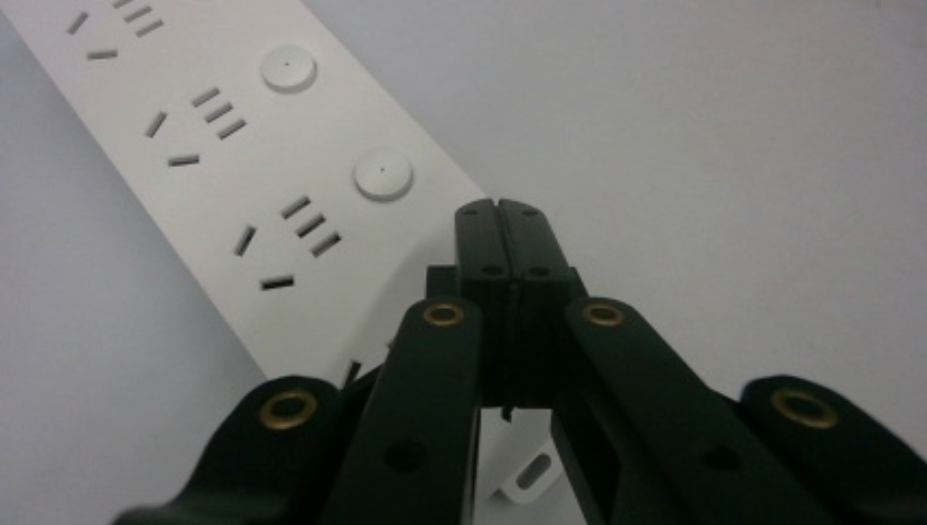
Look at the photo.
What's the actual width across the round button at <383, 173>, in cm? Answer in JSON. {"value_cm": 1.4}
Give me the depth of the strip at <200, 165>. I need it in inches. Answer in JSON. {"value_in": 4.7}
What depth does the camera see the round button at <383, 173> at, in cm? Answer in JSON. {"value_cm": 11.8}
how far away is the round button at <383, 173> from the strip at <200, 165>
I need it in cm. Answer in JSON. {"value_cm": 4.6}
